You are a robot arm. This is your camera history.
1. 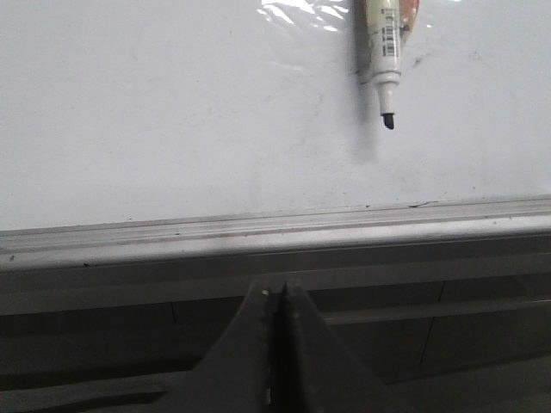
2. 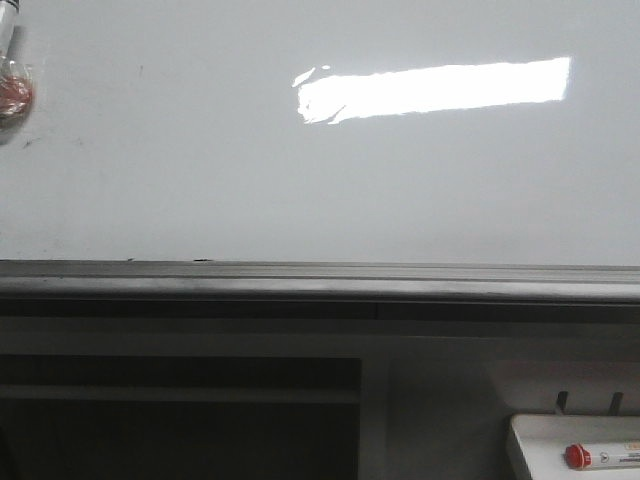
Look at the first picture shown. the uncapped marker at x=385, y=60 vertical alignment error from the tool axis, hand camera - Up 5.7cm.
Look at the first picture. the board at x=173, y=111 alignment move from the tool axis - Left 5.0cm, then up 3.3cm.
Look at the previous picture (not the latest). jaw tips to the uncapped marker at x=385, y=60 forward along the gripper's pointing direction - 12.4cm.
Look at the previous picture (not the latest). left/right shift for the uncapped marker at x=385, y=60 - Right 5.7cm.
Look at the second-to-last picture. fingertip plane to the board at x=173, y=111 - 11.8cm.
